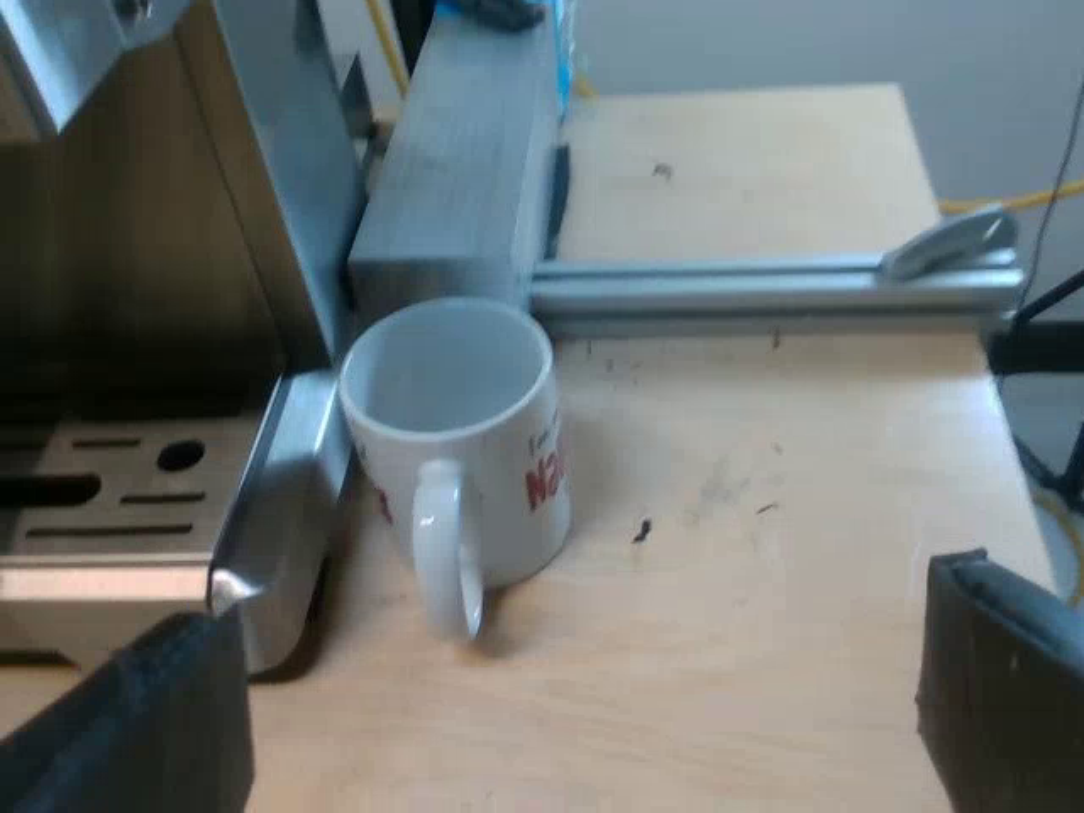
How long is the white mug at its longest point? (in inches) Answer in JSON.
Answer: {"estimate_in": 4.7}
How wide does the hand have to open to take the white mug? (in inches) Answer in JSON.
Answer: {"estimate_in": 2.9}
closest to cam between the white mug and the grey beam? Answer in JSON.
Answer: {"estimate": "white mug"}
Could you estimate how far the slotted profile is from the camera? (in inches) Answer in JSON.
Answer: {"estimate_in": 20.5}
